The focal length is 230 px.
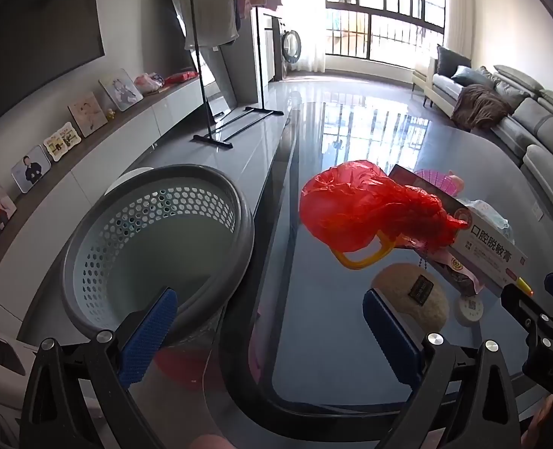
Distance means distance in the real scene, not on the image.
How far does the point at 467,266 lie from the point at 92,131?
1.24 m

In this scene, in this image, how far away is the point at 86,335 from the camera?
0.479ft

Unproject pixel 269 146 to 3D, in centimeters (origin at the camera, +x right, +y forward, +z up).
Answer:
(-3.9, 127.3, 44.8)

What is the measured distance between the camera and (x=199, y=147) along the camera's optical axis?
4.249 ft

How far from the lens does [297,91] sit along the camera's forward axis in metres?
2.10

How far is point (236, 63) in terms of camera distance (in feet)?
4.97

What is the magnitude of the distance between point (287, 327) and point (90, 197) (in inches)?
34.97

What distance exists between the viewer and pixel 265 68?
5.818 feet

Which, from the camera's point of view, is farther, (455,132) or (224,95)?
(224,95)

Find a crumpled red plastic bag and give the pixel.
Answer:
(365,209)

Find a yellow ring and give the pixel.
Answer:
[361,258]

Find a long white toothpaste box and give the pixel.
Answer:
(490, 251)

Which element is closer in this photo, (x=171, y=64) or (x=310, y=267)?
(x=310, y=267)

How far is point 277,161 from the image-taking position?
35.6 centimetres

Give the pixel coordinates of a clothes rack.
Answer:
(200, 65)

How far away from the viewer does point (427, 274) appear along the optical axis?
16.3 cm

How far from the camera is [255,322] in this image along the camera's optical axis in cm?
19.0

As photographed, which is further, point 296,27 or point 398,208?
point 296,27

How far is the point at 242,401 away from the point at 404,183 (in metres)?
0.27

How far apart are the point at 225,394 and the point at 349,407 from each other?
9.9 centimetres

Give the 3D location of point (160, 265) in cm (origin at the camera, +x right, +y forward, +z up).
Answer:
(-21.6, 39.2, -7.7)

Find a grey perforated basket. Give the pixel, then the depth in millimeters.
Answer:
(157, 243), 373 millimeters
